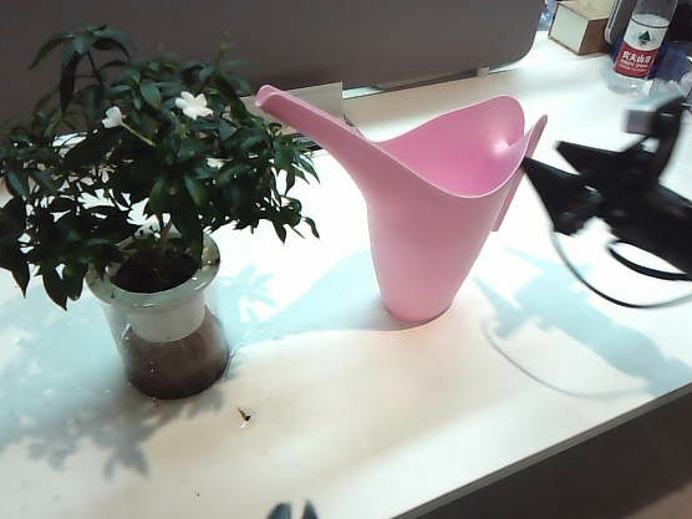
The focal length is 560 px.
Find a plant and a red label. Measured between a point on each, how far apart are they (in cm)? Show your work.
Plant: at (163, 148), depth: about 35.0 cm
Red label: at (634, 62), depth: about 104.2 cm
Gap across the image: about 72.2 cm
Depth gap = 104.2 - 35.0 = 69.2 cm
Straight-line distance = sqrt(gap across the image^2 + depth gap^2) = sqrt(72.2^2 + 69.2^2) = 100.0 cm
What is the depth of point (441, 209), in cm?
48.6
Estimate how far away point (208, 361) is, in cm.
55.4
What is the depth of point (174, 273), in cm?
48.9
